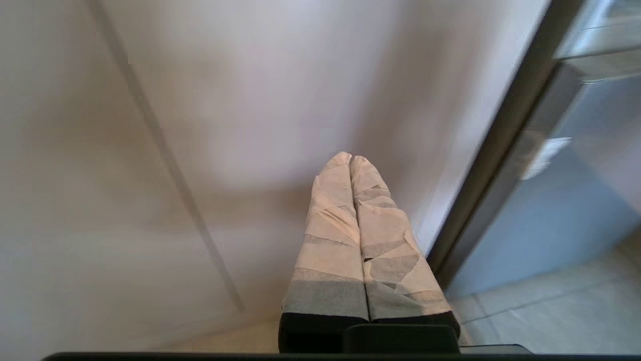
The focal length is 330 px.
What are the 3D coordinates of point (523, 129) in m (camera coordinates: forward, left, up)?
(0.551, -0.346, 0.093)

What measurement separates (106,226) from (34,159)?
145 millimetres

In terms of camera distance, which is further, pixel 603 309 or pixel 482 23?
pixel 603 309

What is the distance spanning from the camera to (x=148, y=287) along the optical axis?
2.121ft

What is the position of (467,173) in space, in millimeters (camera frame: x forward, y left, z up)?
(698, -318, 23)

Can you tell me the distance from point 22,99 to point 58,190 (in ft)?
0.441

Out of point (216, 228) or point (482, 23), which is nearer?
point (482, 23)

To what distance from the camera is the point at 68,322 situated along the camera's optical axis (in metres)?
0.656

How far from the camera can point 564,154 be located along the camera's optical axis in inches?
21.25

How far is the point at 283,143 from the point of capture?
0.463 m

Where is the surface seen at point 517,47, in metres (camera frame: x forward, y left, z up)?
(0.460, -0.281, 0.195)

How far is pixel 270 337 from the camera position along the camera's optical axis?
957mm

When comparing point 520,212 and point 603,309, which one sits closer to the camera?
point 520,212

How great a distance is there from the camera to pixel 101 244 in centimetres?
51.0

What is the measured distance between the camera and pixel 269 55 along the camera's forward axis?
0.361 meters

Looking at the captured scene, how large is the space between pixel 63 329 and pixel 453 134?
0.862m

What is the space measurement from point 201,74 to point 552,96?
19.57 inches

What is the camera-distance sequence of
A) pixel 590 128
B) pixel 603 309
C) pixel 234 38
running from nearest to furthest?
pixel 234 38
pixel 590 128
pixel 603 309

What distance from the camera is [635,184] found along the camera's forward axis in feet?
2.355

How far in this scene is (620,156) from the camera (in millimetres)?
595

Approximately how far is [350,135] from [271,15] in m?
0.209

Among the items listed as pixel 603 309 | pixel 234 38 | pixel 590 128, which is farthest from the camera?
pixel 603 309

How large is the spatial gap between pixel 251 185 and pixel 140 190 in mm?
153
